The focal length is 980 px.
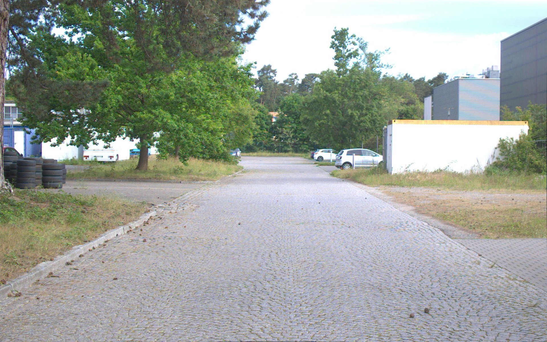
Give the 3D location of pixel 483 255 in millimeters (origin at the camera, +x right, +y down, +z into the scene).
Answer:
(3206, 1319, 14741)

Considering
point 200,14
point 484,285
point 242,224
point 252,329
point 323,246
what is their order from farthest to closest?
1. point 200,14
2. point 242,224
3. point 323,246
4. point 484,285
5. point 252,329

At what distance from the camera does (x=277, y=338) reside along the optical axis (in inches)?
317

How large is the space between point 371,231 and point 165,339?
10876mm

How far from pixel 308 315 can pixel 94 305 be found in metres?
2.19

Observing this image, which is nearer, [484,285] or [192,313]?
[192,313]

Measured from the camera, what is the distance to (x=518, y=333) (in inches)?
335

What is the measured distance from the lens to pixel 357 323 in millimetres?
8745

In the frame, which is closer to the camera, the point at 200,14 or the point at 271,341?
the point at 271,341

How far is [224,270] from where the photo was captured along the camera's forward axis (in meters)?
12.3

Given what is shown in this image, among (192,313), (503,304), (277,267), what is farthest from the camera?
(277,267)

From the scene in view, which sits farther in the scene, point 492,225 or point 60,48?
point 60,48

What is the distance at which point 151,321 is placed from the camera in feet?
29.0

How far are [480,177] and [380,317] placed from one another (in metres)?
33.2

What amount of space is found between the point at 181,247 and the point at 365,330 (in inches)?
285

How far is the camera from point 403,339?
8078 millimetres

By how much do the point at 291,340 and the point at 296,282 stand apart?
10.6 feet

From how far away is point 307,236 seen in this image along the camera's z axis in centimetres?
1721

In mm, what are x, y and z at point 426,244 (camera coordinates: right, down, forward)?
(2553, 1254, 16120)

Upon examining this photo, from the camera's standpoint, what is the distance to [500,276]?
12.3 metres

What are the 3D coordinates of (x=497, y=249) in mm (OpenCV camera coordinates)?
(3625, 1302, 15666)

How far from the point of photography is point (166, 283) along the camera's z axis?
11158 mm

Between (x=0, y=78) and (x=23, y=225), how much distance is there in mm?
4627
